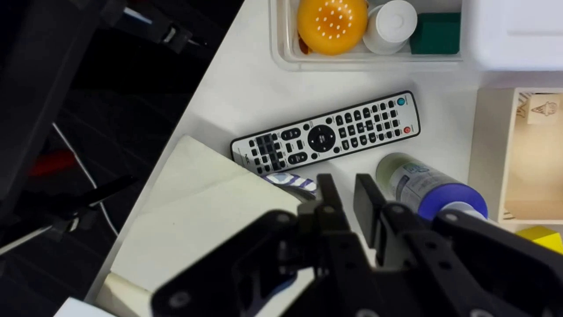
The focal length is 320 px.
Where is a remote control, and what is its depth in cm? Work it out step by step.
Position in the image: (322, 135)
Edges: (236, 162), (417, 111)
Apparent size = √((417 - 236)² + (162 - 111)²) = 188 px
True size ≈ 20.9 cm
Distance = focal length × true size / apparent size = 320 × 20.9 / 188 = 35.6 cm
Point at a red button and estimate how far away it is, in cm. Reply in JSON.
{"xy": [407, 130], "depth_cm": 36.0}
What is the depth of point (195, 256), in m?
0.360
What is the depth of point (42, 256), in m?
1.147
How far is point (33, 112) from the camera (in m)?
0.228
